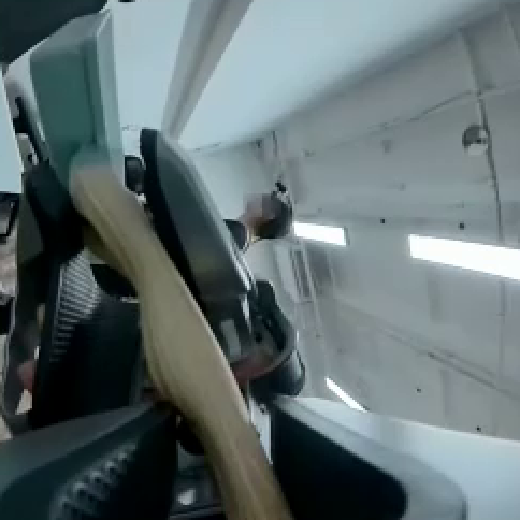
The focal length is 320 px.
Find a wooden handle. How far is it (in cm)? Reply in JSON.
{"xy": [166, 316], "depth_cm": 9.7}
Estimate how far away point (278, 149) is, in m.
4.392
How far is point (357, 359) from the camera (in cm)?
423.1
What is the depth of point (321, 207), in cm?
393.8
